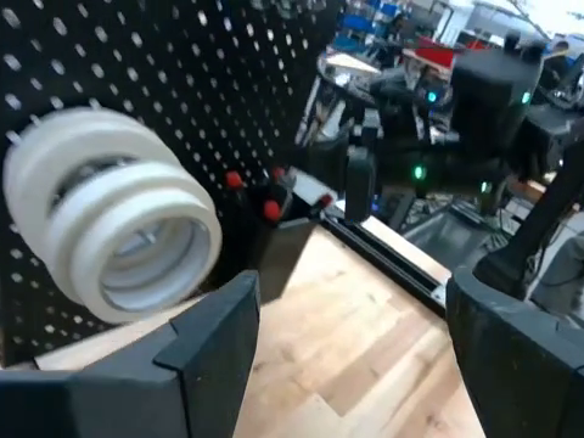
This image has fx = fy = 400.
- the small black bin seen at (293, 248) left or right of hand: Left
- fingertip plane to the small black bin seen at (293, 248): 315 millimeters
